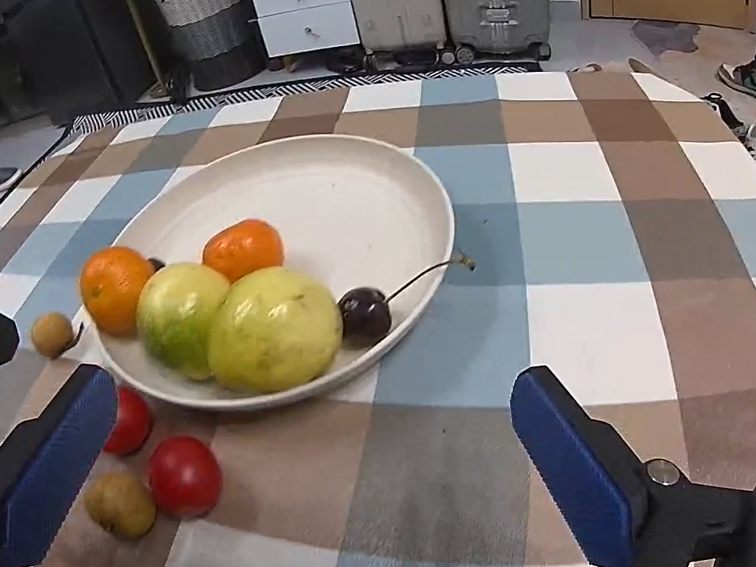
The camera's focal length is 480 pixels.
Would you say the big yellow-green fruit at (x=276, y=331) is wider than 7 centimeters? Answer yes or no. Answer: no
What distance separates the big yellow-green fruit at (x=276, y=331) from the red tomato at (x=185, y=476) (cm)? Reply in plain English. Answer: The straight-line distance between the big yellow-green fruit at (x=276, y=331) and the red tomato at (x=185, y=476) is 7.2 centimeters.
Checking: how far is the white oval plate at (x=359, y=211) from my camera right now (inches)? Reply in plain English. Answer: The camera sees the white oval plate at (x=359, y=211) at a depth of 11.9 inches.
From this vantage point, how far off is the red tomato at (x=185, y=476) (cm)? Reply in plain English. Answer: Seen from the camera, the red tomato at (x=185, y=476) lies at a depth of 17.2 centimeters.
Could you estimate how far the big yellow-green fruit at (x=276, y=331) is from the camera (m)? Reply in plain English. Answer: Seen from the camera, the big yellow-green fruit at (x=276, y=331) lies at a depth of 0.182 meters.
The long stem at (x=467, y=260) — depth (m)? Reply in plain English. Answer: Looking through the camera, the long stem at (x=467, y=260) is about 0.255 meters away.
